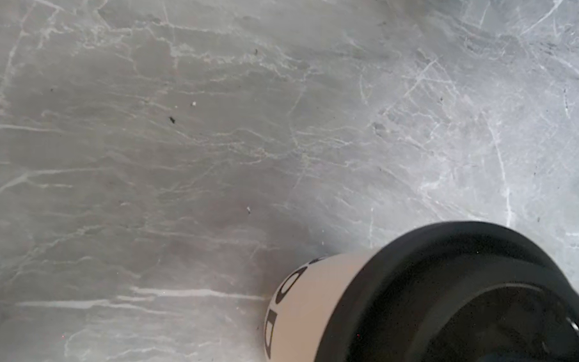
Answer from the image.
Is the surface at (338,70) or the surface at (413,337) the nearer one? surface at (413,337)
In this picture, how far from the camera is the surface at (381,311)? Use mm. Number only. 103
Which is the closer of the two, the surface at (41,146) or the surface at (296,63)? surface at (41,146)
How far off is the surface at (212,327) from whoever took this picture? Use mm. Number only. 197
